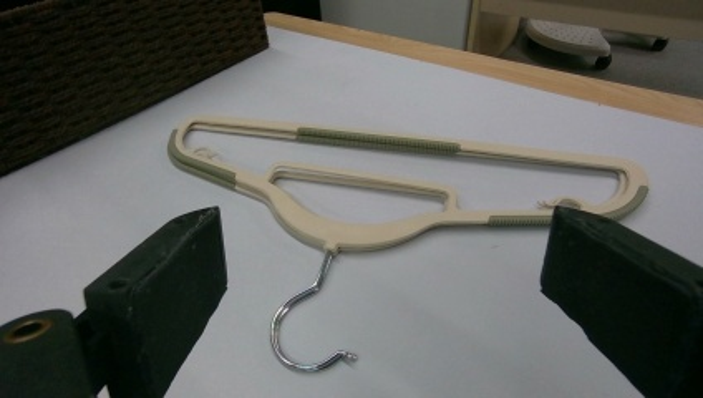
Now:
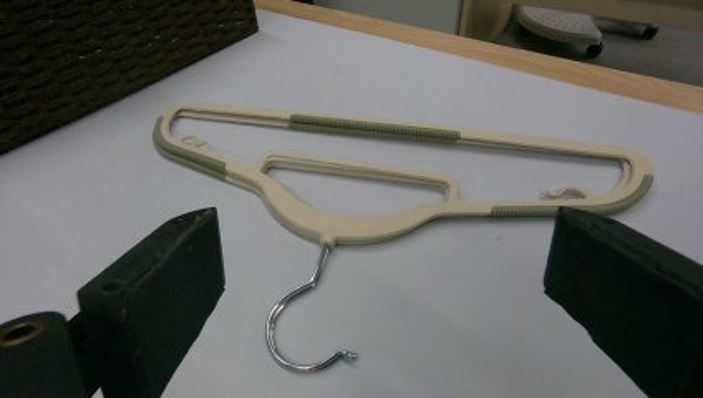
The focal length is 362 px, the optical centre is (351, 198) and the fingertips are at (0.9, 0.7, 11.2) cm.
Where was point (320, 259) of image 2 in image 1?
[323, 265]
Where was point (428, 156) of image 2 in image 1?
[429, 167]
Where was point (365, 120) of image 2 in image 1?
[368, 132]
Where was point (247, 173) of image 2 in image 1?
[256, 183]
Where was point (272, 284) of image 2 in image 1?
[277, 288]
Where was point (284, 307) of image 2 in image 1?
[288, 310]
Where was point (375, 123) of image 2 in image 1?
[376, 135]
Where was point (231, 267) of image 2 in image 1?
[236, 271]
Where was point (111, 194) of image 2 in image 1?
[128, 203]
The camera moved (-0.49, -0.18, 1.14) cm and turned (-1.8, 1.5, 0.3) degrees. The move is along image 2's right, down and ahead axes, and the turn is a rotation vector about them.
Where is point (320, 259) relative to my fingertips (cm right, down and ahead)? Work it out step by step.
Same point in image 1: (323, 265)
Lens distortion: small
Corrected for the turn = (323, 265) rotated by (1.8, -1.5, -0.3) degrees = (314, 254)
Disparity in x = 314 − 320 = -6 px, too small to triangulate
Depth ≈ 23.0 cm
Right of the camera = (x − centre x) × depth ÷ focal length = (320 − 351) × 23.0 ÷ 362 = -2.0 cm
Down from the camera = (y − centre y) × depth ÷ focal length = (259 − 198) × 23.0 ÷ 362 = 3.9 cm
From the fingertips = (right, down, depth) − fingertips = (-2.0, 3.9, 23.0) − (0.9, 0.7, 11.2) = (-2.9, 3.2, 11.8) cm
Between the fingers? no
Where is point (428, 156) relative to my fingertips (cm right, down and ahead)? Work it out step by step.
Same point in image 1: (429, 167)
Lens distortion: small
Corrected for the turn = (429, 167) rotated by (1.8, -1.5, -0.3) degrees = (419, 155)
Disparity in x = 419 − 428 = -9 px, too small to triangulate
Depth ≈ 29.5 cm
Right of the camera = (x − centre x) × depth ÷ focal length = (428 − 351) × 29.5 ÷ 362 = 6.3 cm
Down from the camera = (y − centre y) × depth ÷ focal length = (156 − 198) × 29.5 ÷ 362 = -3.4 cm
From the fingertips = (right, down, depth) − fingertips = (6.3, -3.4, 29.5) − (0.9, 0.7, 11.2) = (5.4, -4.1, 18.3) cm
Between the fingers? no
